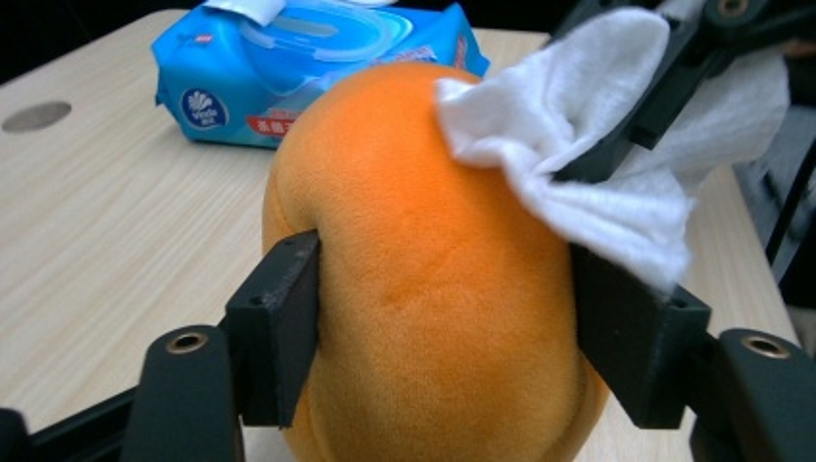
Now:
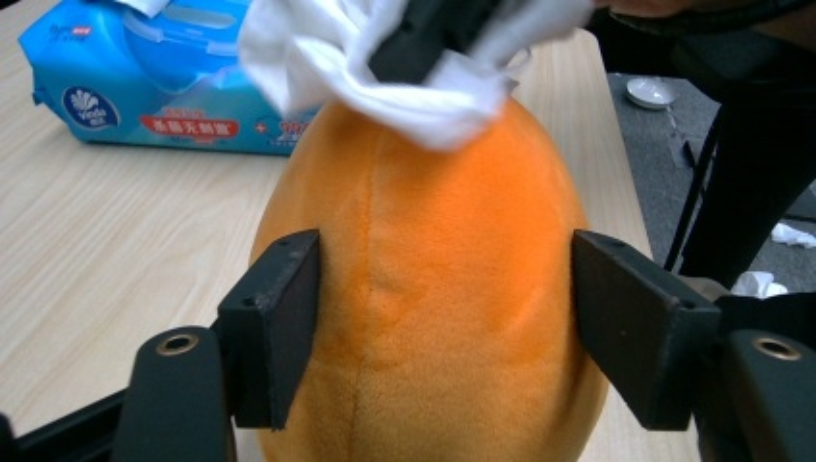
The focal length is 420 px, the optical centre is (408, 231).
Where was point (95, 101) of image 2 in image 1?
[209, 101]
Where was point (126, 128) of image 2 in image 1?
[232, 127]
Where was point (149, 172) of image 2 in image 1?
[249, 169]
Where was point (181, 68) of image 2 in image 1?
[290, 72]
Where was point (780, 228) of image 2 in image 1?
out of view
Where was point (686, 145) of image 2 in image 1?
[766, 175]
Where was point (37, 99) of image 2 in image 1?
[158, 100]
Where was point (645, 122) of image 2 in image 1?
hidden
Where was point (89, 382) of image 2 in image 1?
hidden
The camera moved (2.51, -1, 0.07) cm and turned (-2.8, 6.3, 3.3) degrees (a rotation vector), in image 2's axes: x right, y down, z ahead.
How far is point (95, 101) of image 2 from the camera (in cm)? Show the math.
In image 1: (209, 101)
Lens distortion: small
Without the rotation = (209, 101) rotated by (2.8, -6.3, -3.3) degrees = (137, 83)
Parallax in x = 137 - 95 = 42 px
Pixels from centre = 137 - 408 = -271 px
Depth = (focal length * move right - pixels from centre * move ahead) / parallax = (420 * 2.51 - (-271) * 0.07) / 42 = (1054.2 - (-18.97)) / 42 = 1073.17 / 42 = 25.6 cm
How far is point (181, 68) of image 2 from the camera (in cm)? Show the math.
In image 1: (290, 72)
Lens distortion: small
Without the rotation = (290, 72) rotated by (2.8, -6.3, -3.3) degrees = (225, 50)
Parallax in x = 225 - 181 = 44 px
Pixels from centre = 225 - 408 = -183 px
Depth = (focal length * move right - pixels from centre * move ahead) / parallax = (420 * 2.51 - (-183) * 0.07) / 44 = (1054.2 - (-12.81)) / 44 = 1067.01 / 44 = 24.3 cm
